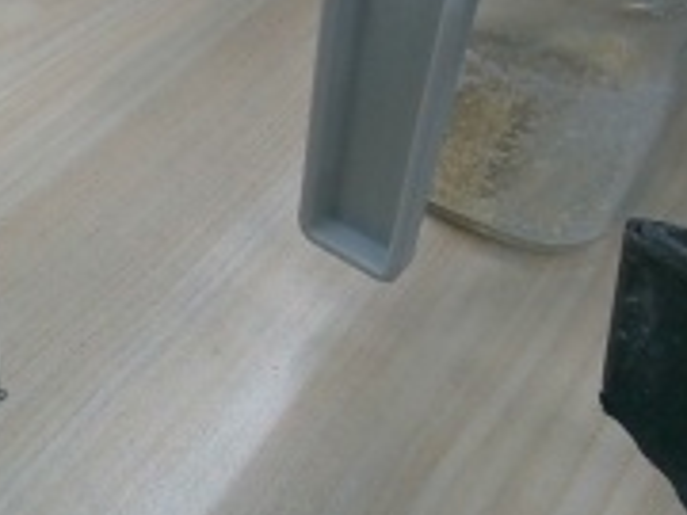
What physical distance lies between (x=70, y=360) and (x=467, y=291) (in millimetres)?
84

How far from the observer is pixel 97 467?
15.0 centimetres

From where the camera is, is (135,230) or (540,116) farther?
(135,230)

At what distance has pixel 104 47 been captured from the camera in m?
0.225

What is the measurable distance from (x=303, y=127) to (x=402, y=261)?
0.073 meters

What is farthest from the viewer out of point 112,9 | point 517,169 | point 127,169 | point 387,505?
point 112,9

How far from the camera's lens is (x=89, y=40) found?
0.227m

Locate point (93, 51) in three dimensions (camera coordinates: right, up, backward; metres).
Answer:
(-0.070, 0.058, -0.224)

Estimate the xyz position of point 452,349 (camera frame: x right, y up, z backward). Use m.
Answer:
(0.021, -0.018, -0.173)

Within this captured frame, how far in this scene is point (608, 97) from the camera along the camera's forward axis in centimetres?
15.7

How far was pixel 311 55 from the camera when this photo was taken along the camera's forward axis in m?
0.229

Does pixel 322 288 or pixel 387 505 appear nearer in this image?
pixel 387 505

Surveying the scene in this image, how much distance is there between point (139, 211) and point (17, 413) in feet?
0.181

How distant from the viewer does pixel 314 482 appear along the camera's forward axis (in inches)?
6.02

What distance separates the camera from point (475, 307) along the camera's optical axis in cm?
18.1

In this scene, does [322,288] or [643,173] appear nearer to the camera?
[322,288]

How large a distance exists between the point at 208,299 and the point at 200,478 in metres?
0.040

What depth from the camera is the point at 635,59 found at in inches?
5.90

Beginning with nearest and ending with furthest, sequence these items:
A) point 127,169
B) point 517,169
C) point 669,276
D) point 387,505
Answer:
point 669,276 < point 387,505 < point 517,169 < point 127,169

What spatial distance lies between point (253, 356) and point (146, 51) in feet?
0.339

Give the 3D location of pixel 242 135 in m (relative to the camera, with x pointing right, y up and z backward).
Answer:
(-0.026, 0.031, -0.207)

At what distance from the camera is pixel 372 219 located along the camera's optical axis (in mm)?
148

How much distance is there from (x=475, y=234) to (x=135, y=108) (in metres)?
0.092
